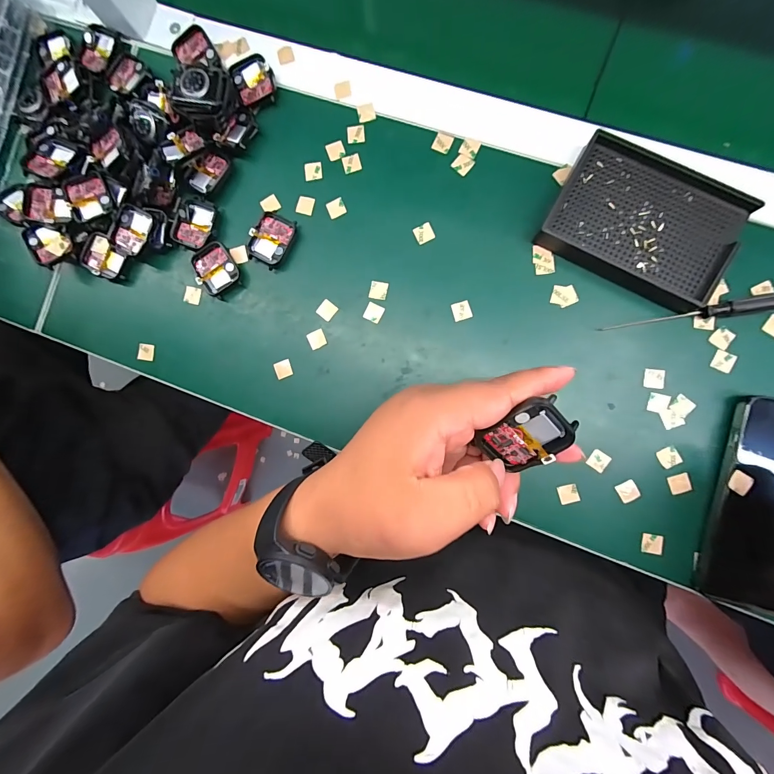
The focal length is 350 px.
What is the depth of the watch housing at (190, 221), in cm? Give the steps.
Edges: (201, 200), (185, 248)
Physical size ≈ 4.7 cm
Size in pixels = √((201 - 185)² + (248 - 200)²) = 51 px
Depth = focal length · physical size / size in pixels = 350 · 4.7 / 51 = 32.3 cm
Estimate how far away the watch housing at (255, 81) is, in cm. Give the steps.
Edges: (252, 54), (273, 101)
Physical size ≈ 4.8 cm
Size in pixels = √((273 - 252)² + (101 - 54)²) = 51 px
Depth = focal length · physical size / size in pixels = 350 · 4.8 / 51 = 32.9 cm
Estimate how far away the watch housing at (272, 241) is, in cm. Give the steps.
Edges: (283, 217), (257, 260)
Physical size ≈ 4.6 cm
Size in pixels = √((283 - 257)² + (260 - 217)²) = 50 px
Depth = focal length · physical size / size in pixels = 350 · 4.6 / 50 = 32.2 cm
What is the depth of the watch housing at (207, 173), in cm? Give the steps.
Edges: (222, 152), (191, 191)
Physical size ≈ 4.6 cm
Size in pixels = √((222 - 191)² + (191 - 152)²) = 50 px
Depth = focal length · physical size / size in pixels = 350 · 4.6 / 50 = 32.2 cm
